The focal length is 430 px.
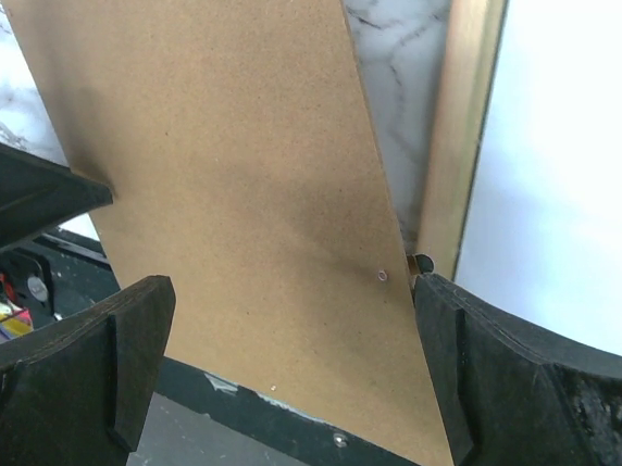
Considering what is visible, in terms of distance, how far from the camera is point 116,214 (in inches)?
12.37

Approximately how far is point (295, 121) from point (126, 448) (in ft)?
0.408

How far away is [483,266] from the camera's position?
0.235 m

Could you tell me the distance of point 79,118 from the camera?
0.939 feet

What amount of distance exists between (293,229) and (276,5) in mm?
93

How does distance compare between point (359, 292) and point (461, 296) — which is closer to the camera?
point (461, 296)

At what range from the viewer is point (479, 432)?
9.5 cm

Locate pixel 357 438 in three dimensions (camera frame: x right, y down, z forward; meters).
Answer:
(0.035, 0.155, 0.323)

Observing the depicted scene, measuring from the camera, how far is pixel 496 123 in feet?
0.675

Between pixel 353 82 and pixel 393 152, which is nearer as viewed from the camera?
pixel 353 82

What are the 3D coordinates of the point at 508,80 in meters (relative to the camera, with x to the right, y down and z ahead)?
(0.092, -0.071, 0.197)

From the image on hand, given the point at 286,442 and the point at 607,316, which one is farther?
the point at 286,442

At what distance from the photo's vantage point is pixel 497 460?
8.6 centimetres

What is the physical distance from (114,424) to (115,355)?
0.017m

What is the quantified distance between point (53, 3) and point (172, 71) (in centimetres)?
10.9

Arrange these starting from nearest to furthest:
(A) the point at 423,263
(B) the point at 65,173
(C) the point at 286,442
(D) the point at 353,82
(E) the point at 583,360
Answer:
(E) the point at 583,360
(D) the point at 353,82
(A) the point at 423,263
(B) the point at 65,173
(C) the point at 286,442

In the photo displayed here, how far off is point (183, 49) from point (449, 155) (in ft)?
0.443

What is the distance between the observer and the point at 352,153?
15.9 cm

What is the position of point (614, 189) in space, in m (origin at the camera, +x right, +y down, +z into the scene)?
(0.140, -0.020, 0.195)

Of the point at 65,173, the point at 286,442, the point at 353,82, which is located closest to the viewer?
the point at 353,82

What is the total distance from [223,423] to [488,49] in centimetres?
36.4

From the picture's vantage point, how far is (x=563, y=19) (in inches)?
7.07

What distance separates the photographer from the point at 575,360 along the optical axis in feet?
0.238
